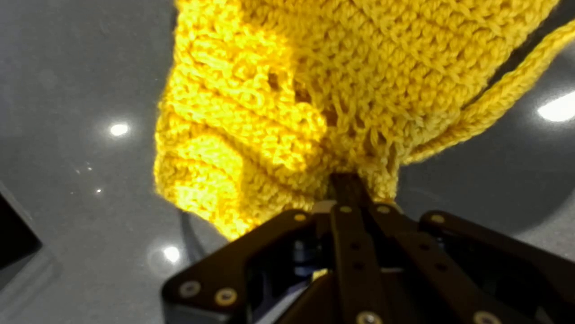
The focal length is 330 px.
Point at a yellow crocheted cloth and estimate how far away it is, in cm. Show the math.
Location: (322, 87)
Endpoints: (158, 119), (496, 119)
Span in pixels = 496 - 158 = 338 px
True span: about 17.0 cm
Distance = focal length * true span / span in pixels = 330 * 17.0 / 338 = 16.6 cm
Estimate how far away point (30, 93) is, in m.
0.232
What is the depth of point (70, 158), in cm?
23.7
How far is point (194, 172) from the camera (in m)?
0.177
